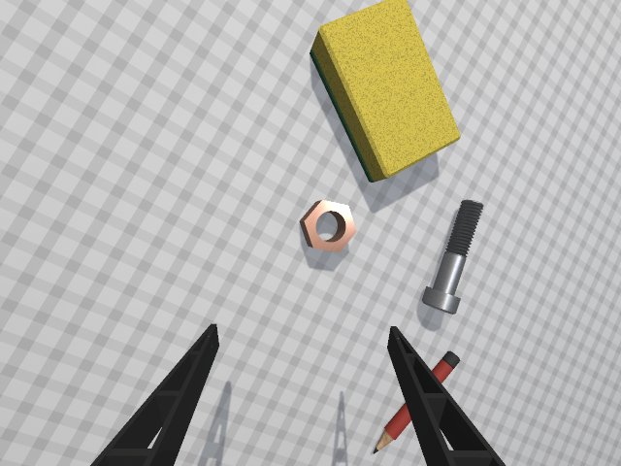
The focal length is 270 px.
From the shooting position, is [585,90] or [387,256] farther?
[585,90]

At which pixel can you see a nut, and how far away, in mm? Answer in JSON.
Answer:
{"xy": [342, 230], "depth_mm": 189}

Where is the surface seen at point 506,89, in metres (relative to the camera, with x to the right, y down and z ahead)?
(0.165, -0.120, 0.229)

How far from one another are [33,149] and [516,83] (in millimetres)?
349

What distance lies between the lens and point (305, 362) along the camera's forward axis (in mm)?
198

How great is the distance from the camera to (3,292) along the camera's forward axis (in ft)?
0.505

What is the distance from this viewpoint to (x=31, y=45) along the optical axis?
0.499 feet

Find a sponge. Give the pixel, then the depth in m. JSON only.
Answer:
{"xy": [383, 87], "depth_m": 0.174}

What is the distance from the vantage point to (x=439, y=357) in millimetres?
225

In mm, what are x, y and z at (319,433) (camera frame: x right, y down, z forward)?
(7, 149, 203)

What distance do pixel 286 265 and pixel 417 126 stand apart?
0.128 m

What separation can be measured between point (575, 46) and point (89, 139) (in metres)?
0.393

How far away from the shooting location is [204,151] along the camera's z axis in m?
0.176

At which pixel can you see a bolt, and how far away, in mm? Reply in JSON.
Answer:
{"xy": [454, 259], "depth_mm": 202}

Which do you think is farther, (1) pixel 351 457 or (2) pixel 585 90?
(2) pixel 585 90

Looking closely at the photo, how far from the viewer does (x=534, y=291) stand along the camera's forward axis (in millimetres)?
246

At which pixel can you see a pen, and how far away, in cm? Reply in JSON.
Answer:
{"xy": [403, 414], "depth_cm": 21.0}

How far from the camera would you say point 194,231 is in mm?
176

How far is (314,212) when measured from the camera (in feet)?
0.581

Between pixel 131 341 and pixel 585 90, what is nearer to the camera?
pixel 131 341

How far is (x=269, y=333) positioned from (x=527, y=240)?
235 mm
